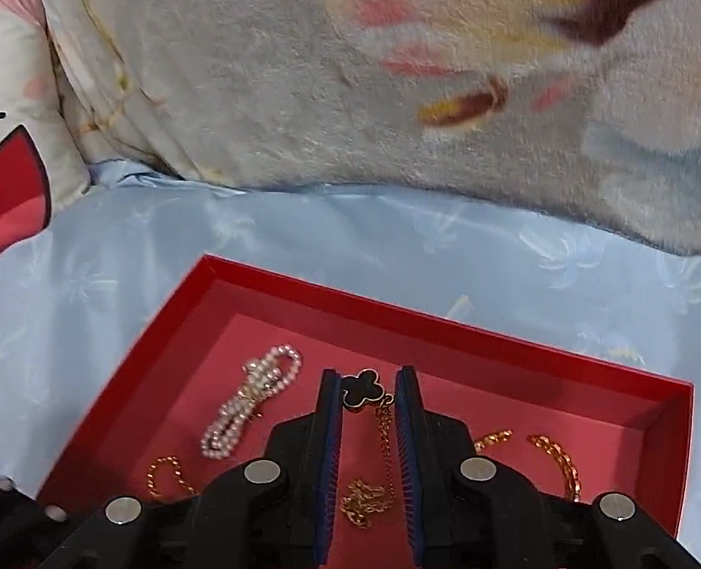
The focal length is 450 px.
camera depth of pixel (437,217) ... 28.7 cm
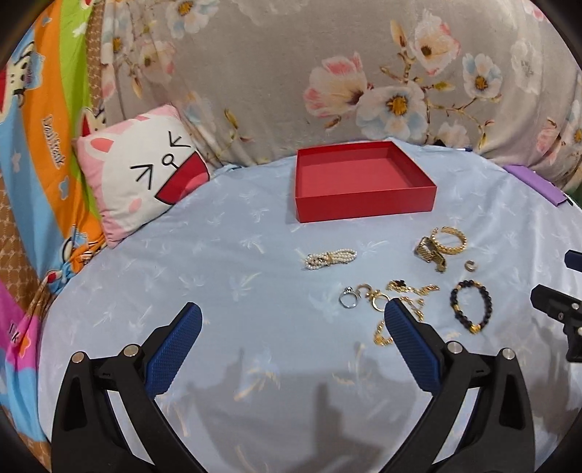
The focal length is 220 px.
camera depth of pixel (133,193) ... 43.2 cm
